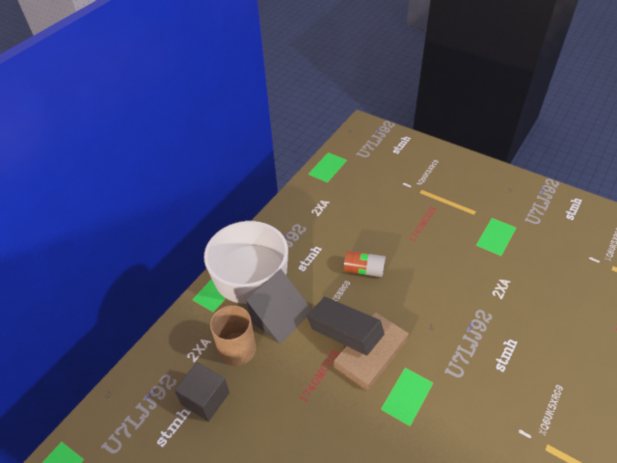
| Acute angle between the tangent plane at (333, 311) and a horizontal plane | 18° |
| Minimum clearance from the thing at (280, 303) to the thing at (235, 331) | 18 mm |
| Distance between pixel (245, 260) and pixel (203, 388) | 247 mm |
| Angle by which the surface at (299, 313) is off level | 44° |
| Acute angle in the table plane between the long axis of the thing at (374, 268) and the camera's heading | 75° |
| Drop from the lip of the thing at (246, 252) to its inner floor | 50 mm |
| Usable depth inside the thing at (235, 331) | 69 mm |
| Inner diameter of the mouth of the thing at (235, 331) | 52 mm |
